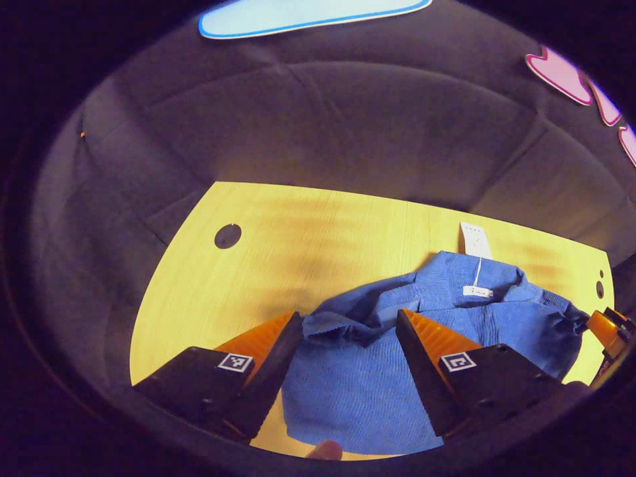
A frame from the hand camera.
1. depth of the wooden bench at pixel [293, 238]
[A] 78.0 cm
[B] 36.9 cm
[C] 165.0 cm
[B]
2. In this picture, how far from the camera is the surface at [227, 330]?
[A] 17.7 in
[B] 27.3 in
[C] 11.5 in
[C]
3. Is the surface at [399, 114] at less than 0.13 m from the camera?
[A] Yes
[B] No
[B]
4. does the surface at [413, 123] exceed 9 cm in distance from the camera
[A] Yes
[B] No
[A]
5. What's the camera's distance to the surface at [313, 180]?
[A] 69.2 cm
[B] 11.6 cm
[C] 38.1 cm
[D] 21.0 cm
[C]
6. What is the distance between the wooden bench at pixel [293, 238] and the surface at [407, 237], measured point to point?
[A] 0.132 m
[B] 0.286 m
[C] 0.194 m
[C]
